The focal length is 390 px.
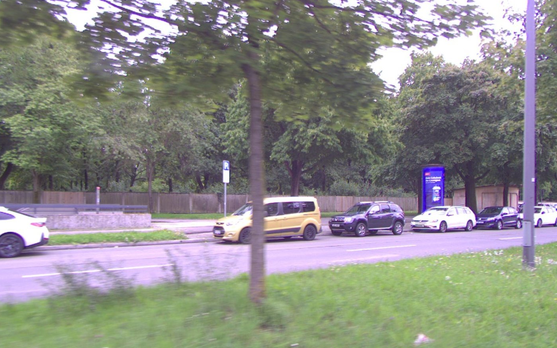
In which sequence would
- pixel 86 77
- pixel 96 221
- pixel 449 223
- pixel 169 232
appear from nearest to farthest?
1. pixel 86 77
2. pixel 169 232
3. pixel 96 221
4. pixel 449 223

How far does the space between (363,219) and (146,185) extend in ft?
71.9

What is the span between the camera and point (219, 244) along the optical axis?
43.0 feet

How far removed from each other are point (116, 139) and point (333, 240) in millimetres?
15335

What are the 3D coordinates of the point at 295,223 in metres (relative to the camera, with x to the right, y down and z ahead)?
(0.69, 2.00, 16.20)

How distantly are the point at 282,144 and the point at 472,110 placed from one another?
19.1 m

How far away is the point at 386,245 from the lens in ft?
42.8

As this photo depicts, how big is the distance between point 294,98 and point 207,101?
121 cm

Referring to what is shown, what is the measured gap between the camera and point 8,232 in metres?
10.5

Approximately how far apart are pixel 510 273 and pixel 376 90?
492cm

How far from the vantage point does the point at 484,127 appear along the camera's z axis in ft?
93.1

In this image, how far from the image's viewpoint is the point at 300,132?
23.4 meters

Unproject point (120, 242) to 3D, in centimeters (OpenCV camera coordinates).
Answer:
(-584, 243, 1385)

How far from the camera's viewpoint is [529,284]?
5.77 m

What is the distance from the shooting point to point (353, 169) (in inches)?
2839

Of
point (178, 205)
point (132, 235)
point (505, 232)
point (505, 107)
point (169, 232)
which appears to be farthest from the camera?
point (178, 205)

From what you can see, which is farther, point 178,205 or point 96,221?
point 178,205

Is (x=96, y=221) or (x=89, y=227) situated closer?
(x=89, y=227)

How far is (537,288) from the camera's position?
563 cm

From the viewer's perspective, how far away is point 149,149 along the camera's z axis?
27277 millimetres

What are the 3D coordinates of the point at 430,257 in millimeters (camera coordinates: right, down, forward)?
(3210, 1727, 8524)

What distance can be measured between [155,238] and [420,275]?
1136 cm
